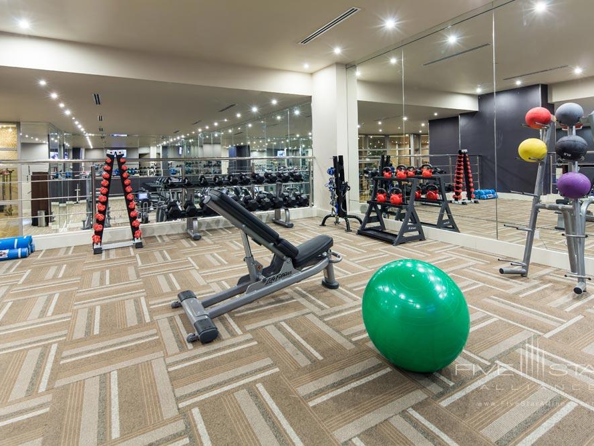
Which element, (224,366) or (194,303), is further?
(194,303)

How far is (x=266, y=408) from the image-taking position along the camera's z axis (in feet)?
4.75

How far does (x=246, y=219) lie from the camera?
7.68ft

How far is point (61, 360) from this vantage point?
1.87 metres

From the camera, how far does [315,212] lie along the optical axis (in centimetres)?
664

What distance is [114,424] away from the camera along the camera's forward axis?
1379 mm

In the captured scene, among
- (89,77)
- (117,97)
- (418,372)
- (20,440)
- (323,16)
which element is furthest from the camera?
(117,97)

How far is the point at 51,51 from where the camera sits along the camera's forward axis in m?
4.72

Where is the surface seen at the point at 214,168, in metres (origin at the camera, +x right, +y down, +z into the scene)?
(-2.17, -1.43, 9.45)

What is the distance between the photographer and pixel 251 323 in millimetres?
2250

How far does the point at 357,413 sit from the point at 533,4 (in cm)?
410

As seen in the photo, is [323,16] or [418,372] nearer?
[418,372]

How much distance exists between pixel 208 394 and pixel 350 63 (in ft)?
18.9

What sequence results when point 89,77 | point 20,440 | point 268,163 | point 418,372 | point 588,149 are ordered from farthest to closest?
point 268,163
point 89,77
point 588,149
point 418,372
point 20,440

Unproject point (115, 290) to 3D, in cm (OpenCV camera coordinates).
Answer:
(-146, 54, 289)

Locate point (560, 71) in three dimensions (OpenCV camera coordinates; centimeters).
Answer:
(256, -147, 341)

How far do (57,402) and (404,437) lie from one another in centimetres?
143

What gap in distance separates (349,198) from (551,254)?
332cm

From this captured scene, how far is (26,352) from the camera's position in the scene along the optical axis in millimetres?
1957

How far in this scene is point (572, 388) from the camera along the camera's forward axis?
4.95ft

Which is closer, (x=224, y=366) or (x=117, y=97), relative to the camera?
(x=224, y=366)

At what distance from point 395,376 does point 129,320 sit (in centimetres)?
168

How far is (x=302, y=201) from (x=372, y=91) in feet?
7.65
